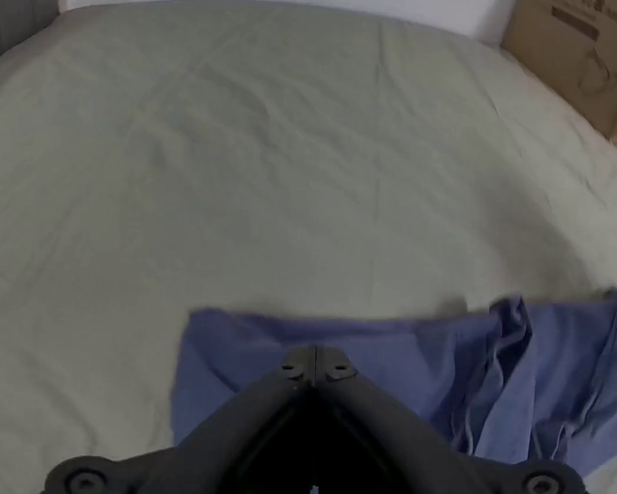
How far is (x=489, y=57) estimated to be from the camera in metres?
0.735

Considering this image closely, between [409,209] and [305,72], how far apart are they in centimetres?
29.5

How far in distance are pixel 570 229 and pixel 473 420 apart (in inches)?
11.25

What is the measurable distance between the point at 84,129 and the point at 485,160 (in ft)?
1.601

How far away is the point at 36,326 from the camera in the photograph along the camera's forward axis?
17.7 cm

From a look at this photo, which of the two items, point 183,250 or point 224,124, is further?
point 224,124

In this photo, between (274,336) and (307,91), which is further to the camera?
(307,91)

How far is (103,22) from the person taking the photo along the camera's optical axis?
1.905ft

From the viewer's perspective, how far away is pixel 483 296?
0.811ft

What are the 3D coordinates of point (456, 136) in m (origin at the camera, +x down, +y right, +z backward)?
(-0.144, 0.198, -0.398)

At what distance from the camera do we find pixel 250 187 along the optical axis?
28.9 centimetres

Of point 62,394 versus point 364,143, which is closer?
point 62,394

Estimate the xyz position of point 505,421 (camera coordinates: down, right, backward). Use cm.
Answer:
(11.0, 11.7, -16.3)

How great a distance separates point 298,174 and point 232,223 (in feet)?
0.282

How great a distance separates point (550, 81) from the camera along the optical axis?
72.2 centimetres

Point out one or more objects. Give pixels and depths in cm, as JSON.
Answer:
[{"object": "blue cloth", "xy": [545, 368], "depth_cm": 18.7}]

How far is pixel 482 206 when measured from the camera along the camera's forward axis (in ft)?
1.035

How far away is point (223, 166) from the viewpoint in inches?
11.84
